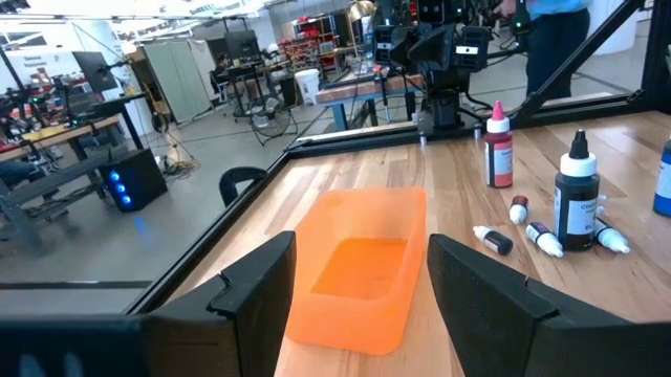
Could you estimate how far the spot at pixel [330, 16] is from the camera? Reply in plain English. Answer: The distance from the camera to the spot at pixel [330, 16] is 455.4 centimeters.
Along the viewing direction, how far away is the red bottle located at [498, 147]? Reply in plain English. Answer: The estimated depth of the red bottle located at [498, 147] from the camera is 45.7 centimeters.
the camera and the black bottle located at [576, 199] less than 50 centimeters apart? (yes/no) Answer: Yes
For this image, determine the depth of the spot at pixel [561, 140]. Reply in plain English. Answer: From where the picture was taken, the spot at pixel [561, 140] is about 58.3 centimeters away.
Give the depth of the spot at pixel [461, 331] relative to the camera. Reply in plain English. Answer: Seen from the camera, the spot at pixel [461, 331] lies at a depth of 8.6 centimeters.
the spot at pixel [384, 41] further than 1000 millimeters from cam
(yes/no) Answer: No
